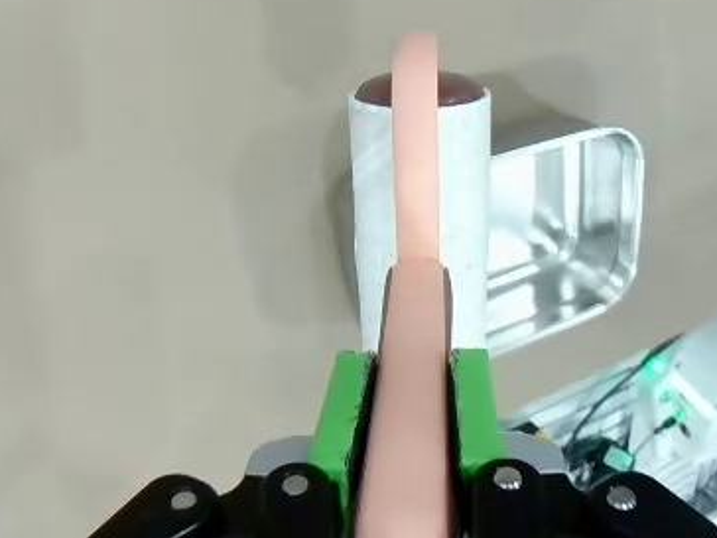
range to the table at pixel (67, 115) ... 32.6 cm
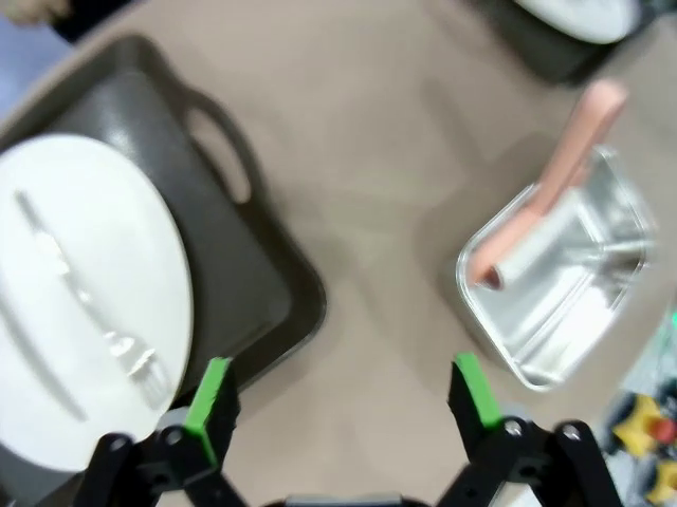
range to the plate at pixel (85, 297) ... 23.6 cm
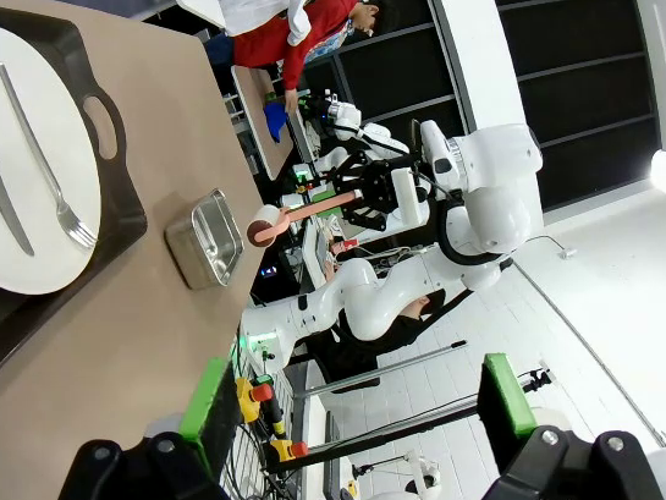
range to the plate at pixel (12, 161) ... 31.8 cm
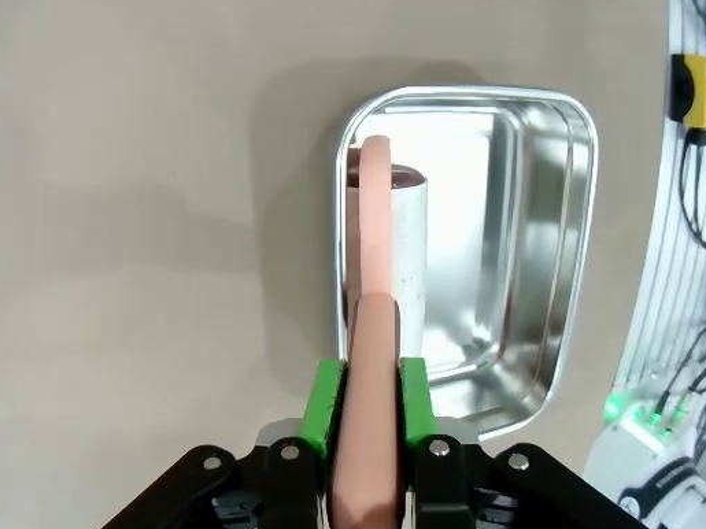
range to the wiper handle at pixel (372, 250) ... 18.0 cm
